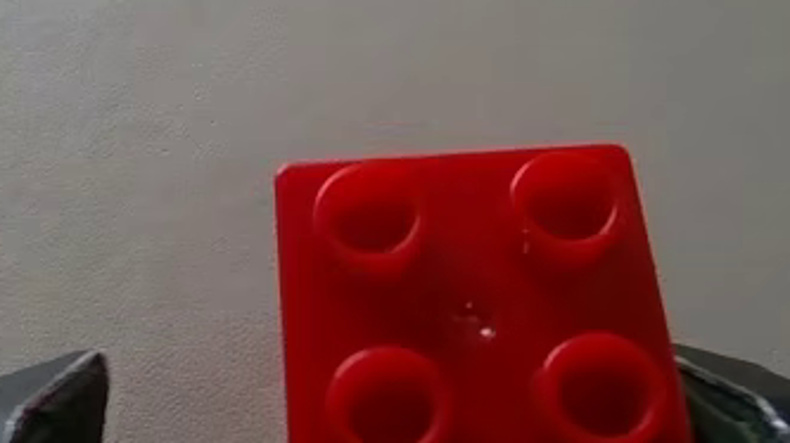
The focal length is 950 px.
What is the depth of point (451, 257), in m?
0.084
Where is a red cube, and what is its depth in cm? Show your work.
Position in the image: (485, 392)
Edges: (286, 372), (666, 339)
Span in pixels = sqrt((666 - 286)**2 + (372 - 339)**2) = 381 px
Real span ~ 3.3 cm
Depth = focal length * real span / span in pixels = 950 * 3.3 / 381 = 8.2 cm
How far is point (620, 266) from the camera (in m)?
0.083
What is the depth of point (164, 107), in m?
0.129
